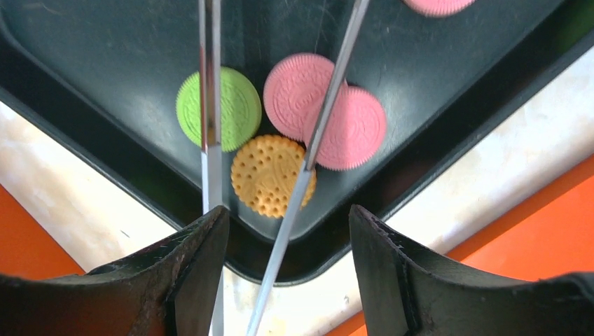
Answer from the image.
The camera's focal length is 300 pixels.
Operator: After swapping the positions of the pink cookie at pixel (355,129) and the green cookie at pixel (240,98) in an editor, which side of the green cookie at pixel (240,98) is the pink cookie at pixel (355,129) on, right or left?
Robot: left
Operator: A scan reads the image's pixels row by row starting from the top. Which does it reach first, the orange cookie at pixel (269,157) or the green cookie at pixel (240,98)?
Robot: the green cookie
